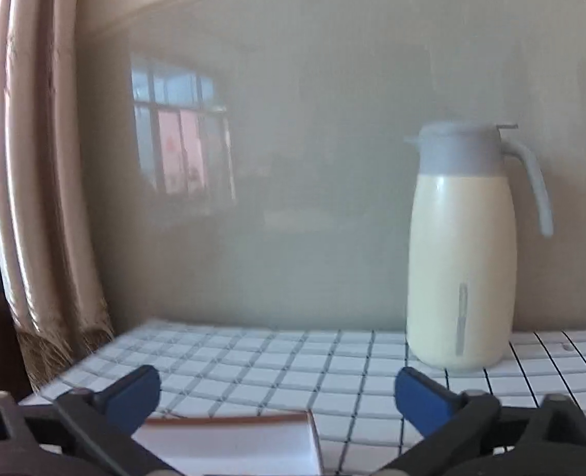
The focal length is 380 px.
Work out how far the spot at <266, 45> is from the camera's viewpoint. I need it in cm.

Approx. 50.9 cm.

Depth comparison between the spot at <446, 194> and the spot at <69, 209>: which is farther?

The spot at <69, 209>.

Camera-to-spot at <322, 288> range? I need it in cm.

Approx. 54.1 cm.

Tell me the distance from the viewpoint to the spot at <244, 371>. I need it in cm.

Approx. 43.2 cm.

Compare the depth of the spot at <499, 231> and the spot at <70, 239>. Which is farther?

The spot at <70, 239>.

